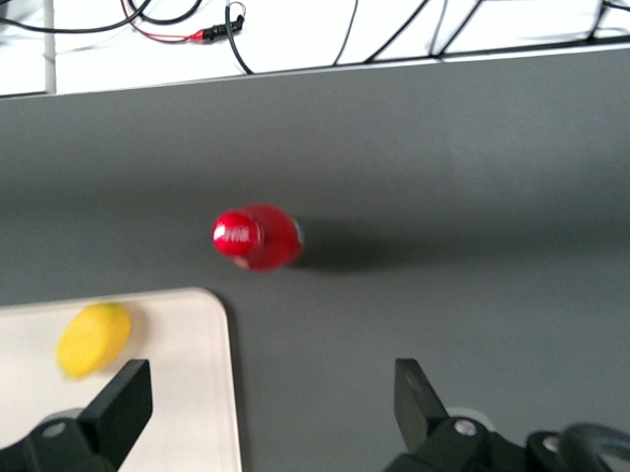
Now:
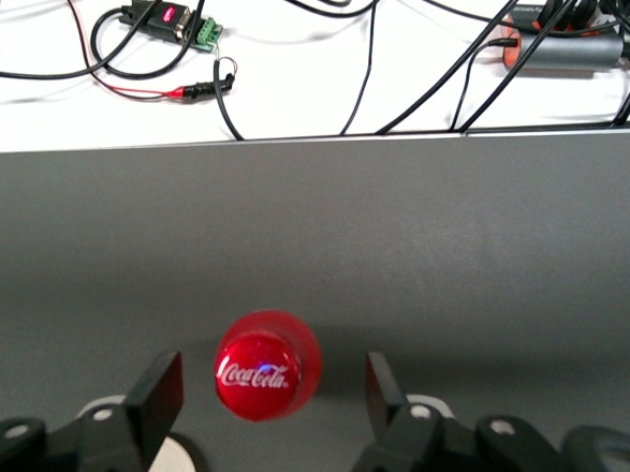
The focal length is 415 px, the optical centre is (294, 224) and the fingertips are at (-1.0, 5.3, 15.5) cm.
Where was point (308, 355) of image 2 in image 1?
[277, 229]
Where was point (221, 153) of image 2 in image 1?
[235, 87]
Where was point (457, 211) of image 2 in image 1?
[426, 129]
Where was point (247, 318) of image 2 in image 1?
[243, 210]
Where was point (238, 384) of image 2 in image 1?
[223, 240]
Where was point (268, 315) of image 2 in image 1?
[256, 206]
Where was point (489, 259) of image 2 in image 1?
[450, 167]
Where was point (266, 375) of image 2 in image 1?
[238, 235]
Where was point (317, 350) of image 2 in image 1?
[292, 230]
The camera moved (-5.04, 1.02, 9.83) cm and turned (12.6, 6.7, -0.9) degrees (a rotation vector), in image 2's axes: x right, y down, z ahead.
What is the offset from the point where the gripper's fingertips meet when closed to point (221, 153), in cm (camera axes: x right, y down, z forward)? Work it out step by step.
Same point in image 1: (235, 87)
Lens distortion: small
Corrected for the turn = (235, 87) rotated by (-12.6, -6.7, 0.9) degrees = (190, 180)
Disparity in x = 190 - 221 = -31 px
Pixels from centre = 190 - 294 = -104 px
Depth = (focal length · move right - pixels from centre · move ahead) / disparity = (415 · (-5.04) - (-104) · 9.83) / (-31) = (-2091.6 - (-1022.32)) / (-31) = -1069.28 / (-31) = 34.5 cm
Right of the camera = (x - centre x) · depth / focal length = (221 - 294) · 34.5 / 415 = -6.1 cm
Down from the camera = (y - centre y) · depth / focal length = (153 - 224) · 34.5 / 415 = -5.9 cm
Offset = (right, down, depth) - fingertips = (-6.1, -5.9, 34.5) - (-1.0, 5.3, 15.5) = (-5.1, -11.2, 19.0) cm
Would closing now pinch that exact spot? no
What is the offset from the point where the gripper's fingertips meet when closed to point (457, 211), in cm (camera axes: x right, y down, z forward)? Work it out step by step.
Same point in image 1: (426, 129)
Lens distortion: small
Corrected for the turn = (426, 129) rotated by (-12.6, -6.7, 0.9) degrees = (372, 225)
Disparity in x = 372 - 457 = -85 px
Pixels from centre = 372 - 294 = 78 px
Depth = (focal length · move right - pixels from centre · move ahead) / disparity = (415 · (-5.04) - 78 · 9.83) / (-85) = (-2091.6 - 766.74) / (-85) = -2858.34 / (-85) = 33.6 cm
Right of the camera = (x - centre x) · depth / focal length = (457 - 294) · 33.6 / 415 = 13.2 cm
Down from the camera = (y - centre y) · depth / focal length = (211 - 224) · 33.6 / 415 = -1.1 cm
Offset = (right, down, depth) - fingertips = (13.2, -1.1, 33.6) - (-1.0, 5.3, 15.5) = (14.2, -6.4, 18.1) cm
Would closing now pinch that exact spot? no
